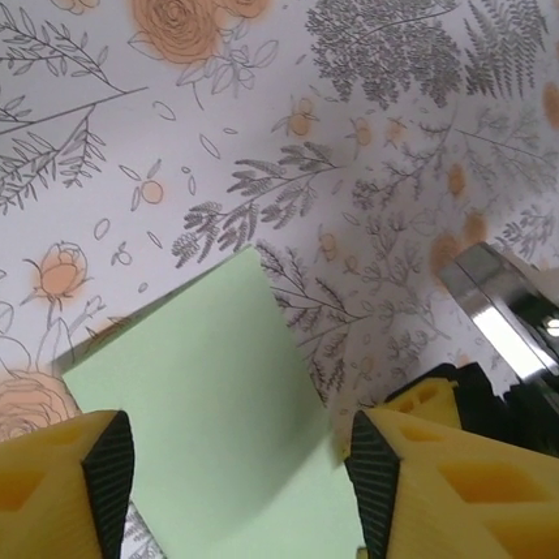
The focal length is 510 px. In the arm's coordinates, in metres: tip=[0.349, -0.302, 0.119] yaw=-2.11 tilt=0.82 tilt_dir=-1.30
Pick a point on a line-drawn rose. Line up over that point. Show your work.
Line-drawn rose: pixel (33, 401)
Where the gripper would land: (65, 375)
Gap right in the picture ~ -0.010 m
Gap up in the picture ~ -0.008 m
Picture right, in the arm's axes = (cos(yaw), sin(yaw)) = (cos(-2.11), sin(-2.11)) = (-0.513, -0.858)
Picture up, in the arm's axes = (-sin(yaw), cos(yaw)) = (0.858, -0.513)
Move = gap right * picture right + gap up * picture up = -0.010 * (-0.513, -0.858) + (-0.008) * (0.858, -0.513) = (-0.002, 0.013) m
New position = tip + move = (0.349, -0.302) + (-0.002, 0.013) = (0.347, -0.289) m
Length of the move = sqrt((-0.002)**2 + 0.013**2) = 0.013 m
Lined up before the move (within 0.02 m)? 0.013 < 0.02, so yes
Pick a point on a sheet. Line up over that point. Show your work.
Sheet: pixel (61, 121)
Where the gripper would land: (65, 375)
Gap right in the picture ~ -0.005 m
Gap up in the picture ~ 0.089 m
Picture right, in the arm's axes = (cos(yaw), sin(yaw)) = (cos(-2.11), sin(-2.11)) = (-0.513, -0.858)
Picture up, in the arm's axes = (-sin(yaw), cos(yaw)) = (0.858, -0.513)
Move = gap right * picture right + gap up * picture up = -0.005 * (-0.513, -0.858) + 0.089 * (0.858, -0.513) = (0.079, -0.041) m
New position = tip + move = (0.349, -0.302) + (0.079, -0.041) = (0.428, -0.343) m
Length of the move = sqrt(0.079**2 + (-0.041)**2) = 0.089 m
Lined up before the move (within 0.02 m)? 0.089 >= 0.02, so no
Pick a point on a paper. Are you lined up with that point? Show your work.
Paper: pixel (241, 474)
Where the gripper would land: (65, 375)
Gap right in the picture ~ 0.077 m
Gap up in the picture ~ -0.049 m
Picture right, in the arm's axes = (cos(yaw), sin(yaw)) = (cos(-2.11), sin(-2.11)) = (-0.513, -0.858)
Picture up, in the arm's axes = (-sin(yaw), cos(yaw)) = (0.858, -0.513)
Move = gap right * picture right + gap up * picture up = 0.077 * (-0.513, -0.858) + (-0.049) * (0.858, -0.513) = (-0.082, -0.041) m
New position = tip + move = (0.349, -0.302) + (-0.082, -0.041) = (0.267, -0.343) m
Length of the move = sqrt((-0.082)**2 + (-0.041)**2) = 0.092 m
Lined up (within 0.02 m)? 0.092 >= 0.02, so no
